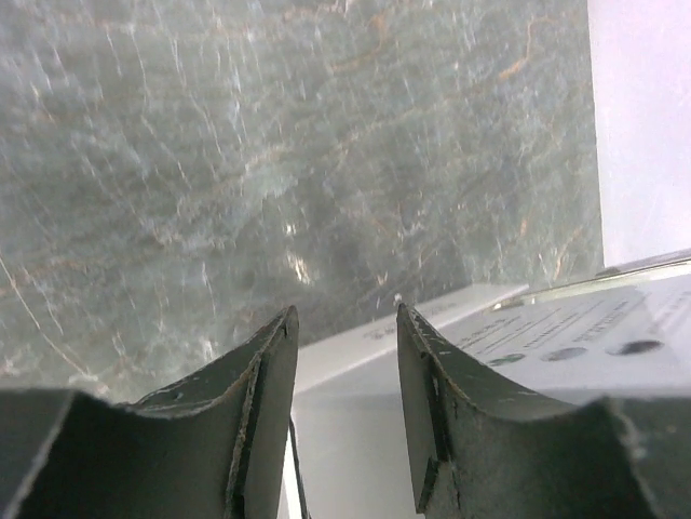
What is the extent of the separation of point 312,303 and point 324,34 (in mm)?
185

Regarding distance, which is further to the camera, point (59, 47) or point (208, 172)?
point (208, 172)

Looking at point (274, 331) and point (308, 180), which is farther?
point (308, 180)

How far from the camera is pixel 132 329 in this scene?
0.692ft

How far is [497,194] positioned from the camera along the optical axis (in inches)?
17.68

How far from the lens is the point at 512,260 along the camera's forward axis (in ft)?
1.556

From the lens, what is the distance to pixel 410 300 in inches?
14.05

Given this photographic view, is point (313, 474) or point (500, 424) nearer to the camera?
point (500, 424)

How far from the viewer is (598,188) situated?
2.173 feet

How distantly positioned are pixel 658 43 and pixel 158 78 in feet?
2.302

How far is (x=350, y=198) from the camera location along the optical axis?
12.13 inches

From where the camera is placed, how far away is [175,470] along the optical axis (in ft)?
0.172

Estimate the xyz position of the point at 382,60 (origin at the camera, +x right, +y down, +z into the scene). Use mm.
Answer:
(24, -157, 328)

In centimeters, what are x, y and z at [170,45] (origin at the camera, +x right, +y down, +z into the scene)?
(-9.6, -11.3, 22.1)

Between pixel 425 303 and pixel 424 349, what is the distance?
0.274m

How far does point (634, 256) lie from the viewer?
680mm

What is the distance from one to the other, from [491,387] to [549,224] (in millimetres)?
519

